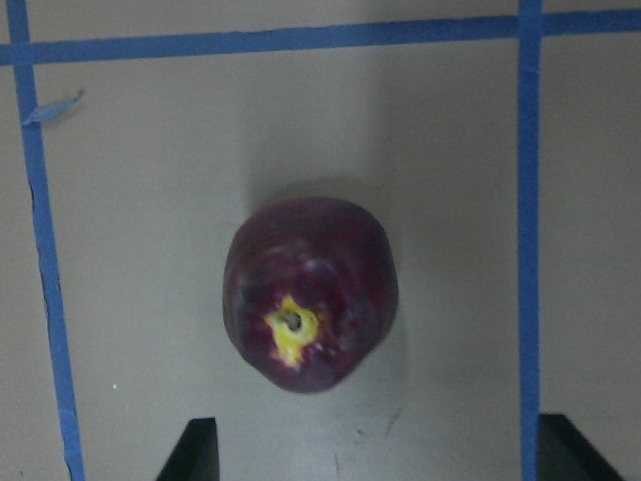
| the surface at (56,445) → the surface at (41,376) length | 0.038m |
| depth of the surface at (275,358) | 0.207m |
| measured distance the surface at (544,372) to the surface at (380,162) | 0.131m |
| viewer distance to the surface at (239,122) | 0.241m |
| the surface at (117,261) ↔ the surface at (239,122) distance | 0.091m |
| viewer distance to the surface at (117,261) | 0.256m |
